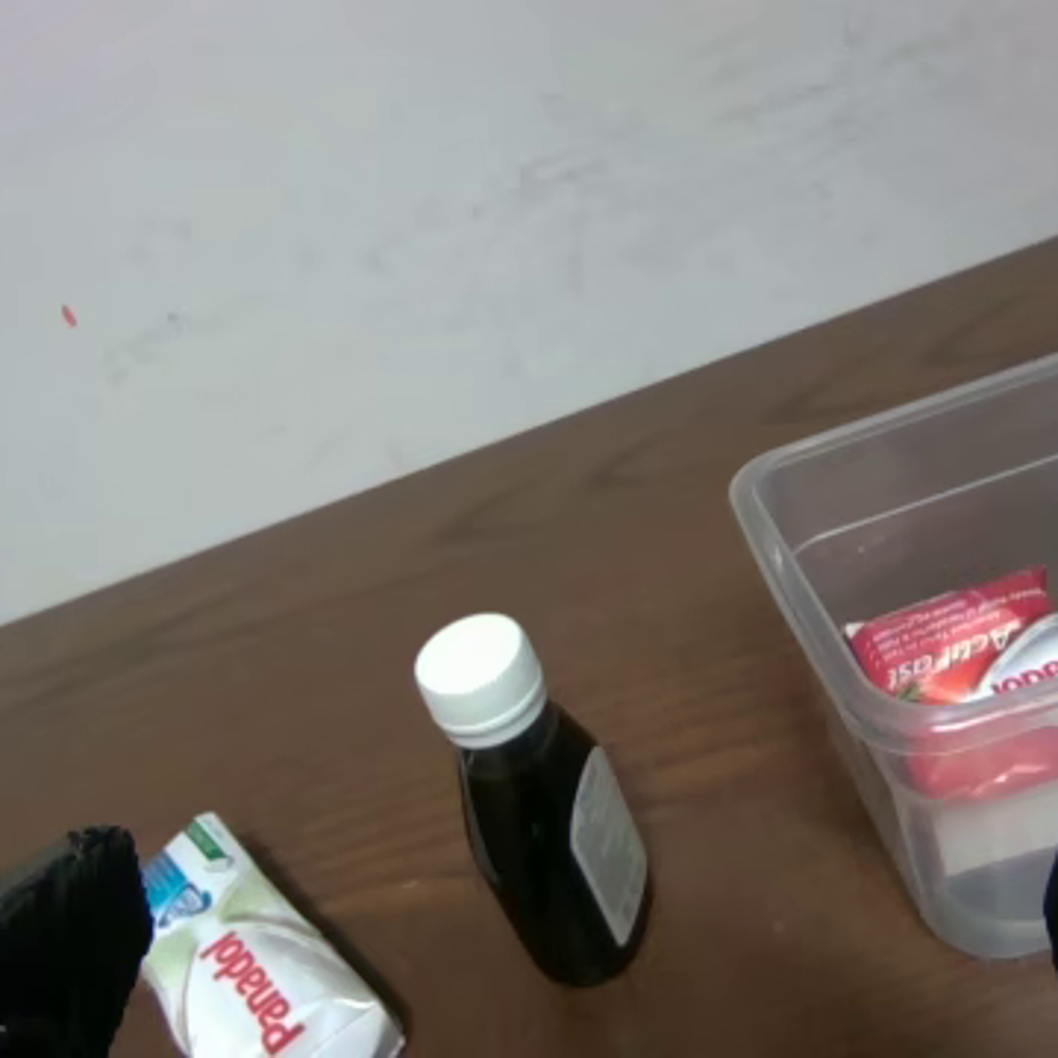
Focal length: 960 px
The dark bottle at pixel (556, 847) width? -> Just about 0.044 meters.
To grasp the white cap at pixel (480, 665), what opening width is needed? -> The white cap at pixel (480, 665): about 0.029 meters.
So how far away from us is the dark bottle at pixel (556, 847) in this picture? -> Roughly 0.253 meters from the viewpoint.
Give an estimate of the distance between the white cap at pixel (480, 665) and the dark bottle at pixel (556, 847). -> 0.056 meters
